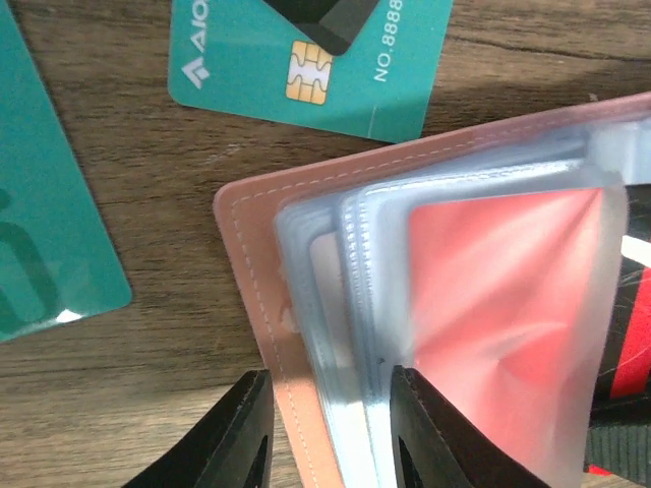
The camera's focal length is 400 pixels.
**which way should the gripper go, right or left, to line up with the salmon cover @ column 255, row 265?**
Left.

**Regarding the picture, is the salmon cover @ column 255, row 265 down or up from the teal card?**
Down.

